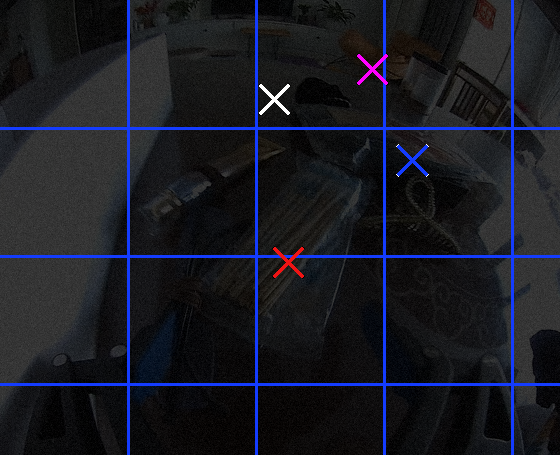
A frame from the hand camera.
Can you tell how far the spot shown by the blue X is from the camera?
160 mm
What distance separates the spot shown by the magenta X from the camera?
1428 mm
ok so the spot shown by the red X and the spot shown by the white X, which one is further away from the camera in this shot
the spot shown by the white X
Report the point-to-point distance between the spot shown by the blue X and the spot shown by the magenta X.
1840 mm
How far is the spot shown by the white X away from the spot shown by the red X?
243 mm
